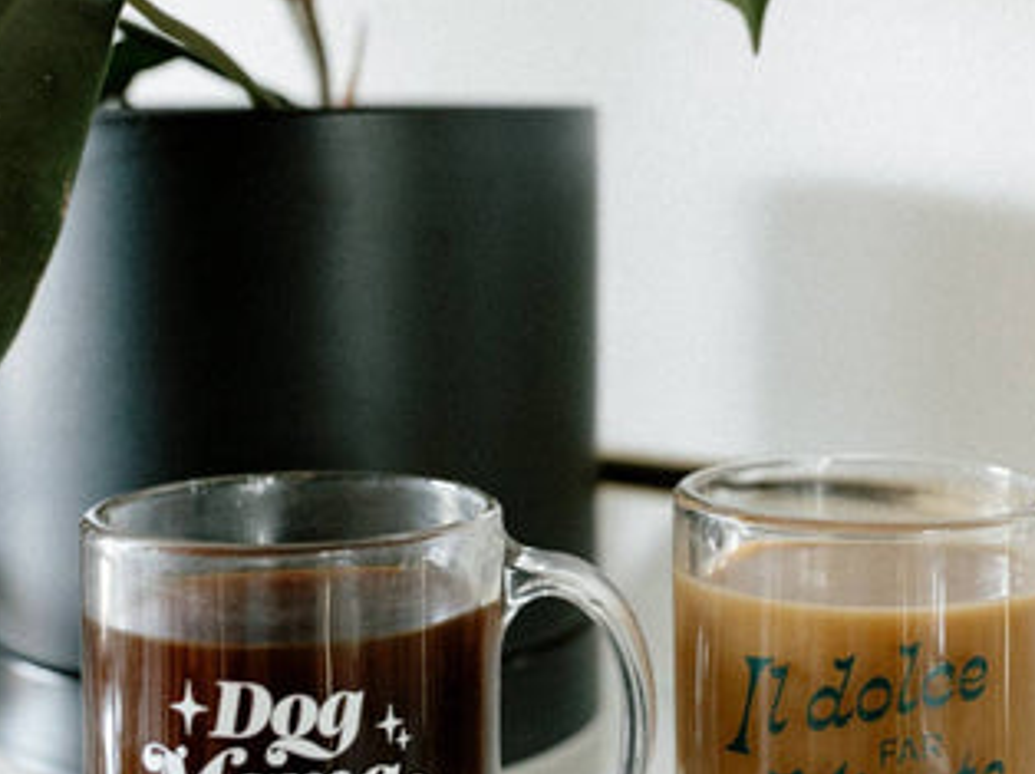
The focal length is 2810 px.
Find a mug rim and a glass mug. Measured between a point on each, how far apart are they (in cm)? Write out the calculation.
Mug rim: at (285, 548), depth: about 54.2 cm
Glass mug: at (314, 739), depth: about 54.2 cm
Offset in the image plane: about 3.7 cm
Depth offset = 54.2 - 54.2 = 0.0 cm
Distance = sqrt(offset in the image plane^2 + depth offset^2) = sqrt(3.7^2 + 0.0^2) = 3.7 cm
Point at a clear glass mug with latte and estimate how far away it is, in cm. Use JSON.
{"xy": [894, 709], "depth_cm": 56.2}
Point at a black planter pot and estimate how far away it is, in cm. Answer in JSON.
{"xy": [298, 354], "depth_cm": 64.7}
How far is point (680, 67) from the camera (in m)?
0.77
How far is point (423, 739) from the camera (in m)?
0.56
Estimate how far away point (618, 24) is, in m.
0.78
